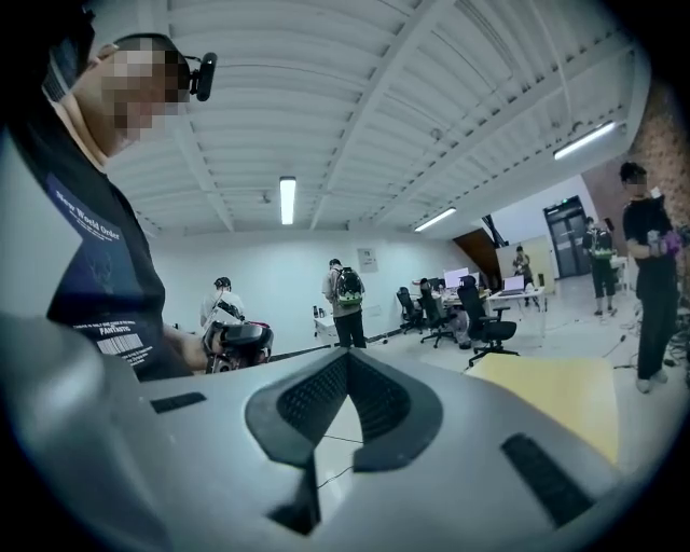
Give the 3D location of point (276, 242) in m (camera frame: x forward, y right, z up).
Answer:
(3.282, -1.530, 0.612)

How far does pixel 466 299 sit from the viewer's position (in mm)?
1773

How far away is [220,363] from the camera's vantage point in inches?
8.86

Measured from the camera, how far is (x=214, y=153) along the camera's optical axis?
4.436 ft

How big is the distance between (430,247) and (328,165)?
4.081 m

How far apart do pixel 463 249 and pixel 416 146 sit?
5.172 meters

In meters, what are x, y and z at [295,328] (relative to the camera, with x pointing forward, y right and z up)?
(3.097, -1.056, -1.158)

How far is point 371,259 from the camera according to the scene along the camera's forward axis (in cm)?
390.0

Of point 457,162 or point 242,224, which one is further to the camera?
point 242,224

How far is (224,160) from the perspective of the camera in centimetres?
150.4

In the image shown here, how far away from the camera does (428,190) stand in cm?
287.1

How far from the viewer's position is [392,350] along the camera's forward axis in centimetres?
273.7

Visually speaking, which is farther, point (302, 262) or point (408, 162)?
point (302, 262)

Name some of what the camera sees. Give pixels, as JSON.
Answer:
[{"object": "table", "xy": [560, 403]}]

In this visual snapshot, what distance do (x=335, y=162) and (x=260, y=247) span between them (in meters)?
2.308

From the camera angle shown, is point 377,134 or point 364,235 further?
point 364,235

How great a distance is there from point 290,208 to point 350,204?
55.30 inches

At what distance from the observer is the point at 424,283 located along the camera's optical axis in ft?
8.795
